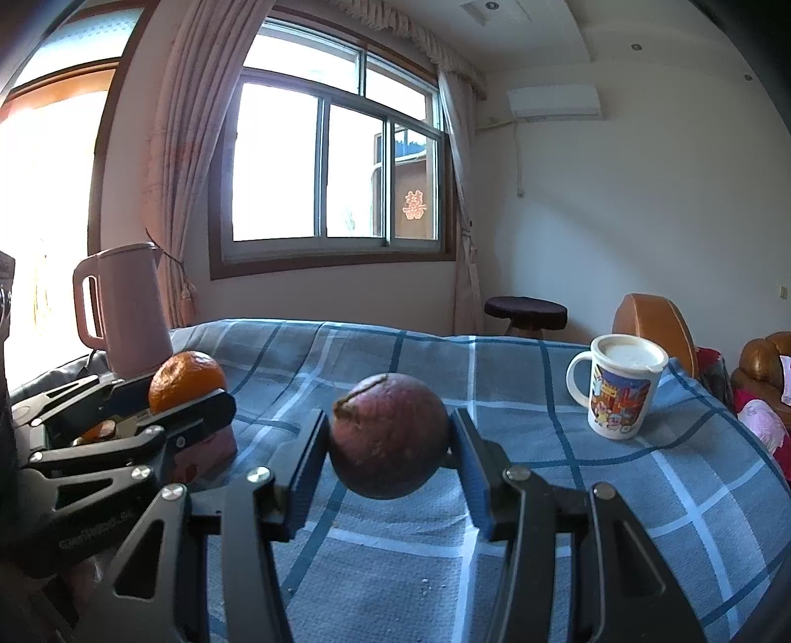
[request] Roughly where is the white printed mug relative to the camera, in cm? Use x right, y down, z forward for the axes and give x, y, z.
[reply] 23.6, 5.1, 23.4
